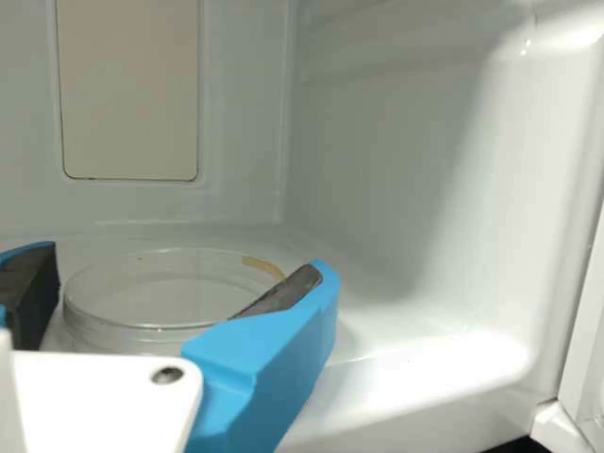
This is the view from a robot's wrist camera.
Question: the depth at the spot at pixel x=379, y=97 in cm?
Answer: 25.8

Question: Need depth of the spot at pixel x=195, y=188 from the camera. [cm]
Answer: 33.8

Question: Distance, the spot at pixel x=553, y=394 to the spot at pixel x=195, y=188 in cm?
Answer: 26.7

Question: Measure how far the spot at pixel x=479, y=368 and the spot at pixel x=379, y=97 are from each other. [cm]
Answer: 16.3

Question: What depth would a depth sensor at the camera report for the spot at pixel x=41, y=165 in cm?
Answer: 29.0

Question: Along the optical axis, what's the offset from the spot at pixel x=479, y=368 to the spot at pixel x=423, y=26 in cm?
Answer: 5.7

